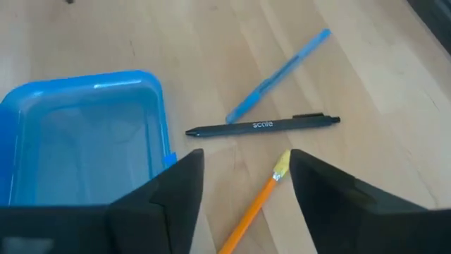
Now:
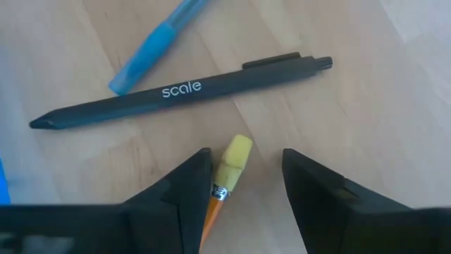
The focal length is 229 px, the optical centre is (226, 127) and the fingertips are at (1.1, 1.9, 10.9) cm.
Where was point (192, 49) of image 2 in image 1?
[267, 105]
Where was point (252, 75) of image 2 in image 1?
[297, 122]
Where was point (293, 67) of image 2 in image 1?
[319, 120]
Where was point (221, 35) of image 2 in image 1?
[282, 100]
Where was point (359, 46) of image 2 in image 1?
[355, 113]
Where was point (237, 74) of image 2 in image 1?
[290, 120]
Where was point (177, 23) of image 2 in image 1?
[261, 91]
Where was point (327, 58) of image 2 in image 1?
[337, 117]
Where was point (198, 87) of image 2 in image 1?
[271, 124]
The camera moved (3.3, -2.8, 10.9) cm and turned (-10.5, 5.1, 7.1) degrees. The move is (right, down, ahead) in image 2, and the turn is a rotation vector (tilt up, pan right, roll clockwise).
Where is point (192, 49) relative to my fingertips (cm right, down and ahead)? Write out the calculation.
Match in image 1: (267, 105)
Lens distortion: small
With the camera's turn undone = (267, 105) rotated by (10.5, -5.1, -7.1) degrees = (242, 58)
Disparity in x = 242 - 192 = 50 px
Pixels from centre = 242 - 226 = 16 px
Depth = (focal length * move right - pixels from centre * move ahead) / disparity = (229 * 3.3 - 16 * 10.9) / 50 = (755.7 - 174.4) / 50 = 581.3 / 50 = 11.6 cm
Right of the camera = (x - centre x) * depth / focal length = (192 - 226) * 11.6 / 229 = -1.7 cm
Down from the camera = (y - centre y) * depth / focal length = (49 - 127) * 11.6 / 229 = -4.0 cm
From the fingertips = (right, down, depth) - fingertips = (-1.7, -4.0, 11.6) - (1.1, 1.9, 10.9) = (-2.8, -5.9, 0.7) cm
Between the fingers? no
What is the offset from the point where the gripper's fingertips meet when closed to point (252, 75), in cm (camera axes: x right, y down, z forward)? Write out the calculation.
Match in image 1: (297, 122)
Lens distortion: small
With the camera's turn undone = (297, 122) rotated by (10.5, -5.1, -7.1) degrees = (273, 72)
Disparity in x = 273 - 252 = 21 px
Pixels from centre = 273 - 226 = 47 px
Depth = (focal length * move right - pixels from centre * move ahead) / disparity = (229 * 3.3 - 47 * 10.9) / 21 = (755.7 - 512.3) / 21 = 243.4 / 21 = 11.6 cm
Right of the camera = (x - centre x) * depth / focal length = (252 - 226) * 11.6 / 229 = 1.3 cm
Down from the camera = (y - centre y) * depth / focal length = (75 - 127) * 11.6 / 229 = -2.6 cm
From the fingertips = (right, down, depth) - fingertips = (1.3, -2.6, 11.6) - (1.1, 1.9, 10.9) = (0.2, -4.5, 0.7) cm
Between the fingers? no
